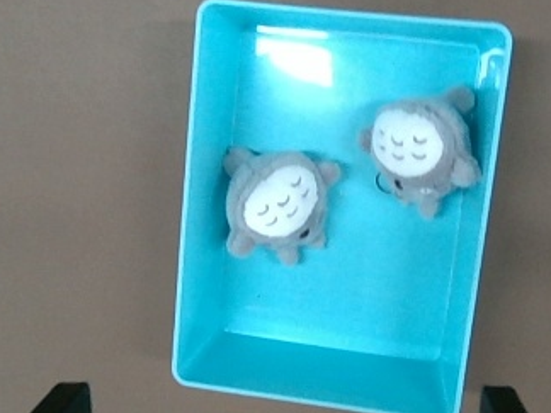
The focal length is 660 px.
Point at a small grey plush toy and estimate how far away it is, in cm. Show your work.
Position in the image: (278, 194)
Edges: (227, 204), (326, 210)
Span in pixels = sqrt((326 - 227)^2 + (210 - 204)^2) = 99 px
Physical span ≈ 8.6 cm
Depth = focal length * physical span / span in pixels = 660 * 8.6 / 99 = 57.3 cm
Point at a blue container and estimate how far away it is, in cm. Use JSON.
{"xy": [361, 328], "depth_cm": 63.7}
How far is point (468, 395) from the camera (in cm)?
63.6
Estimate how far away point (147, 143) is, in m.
0.64
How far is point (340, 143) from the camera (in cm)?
61.5
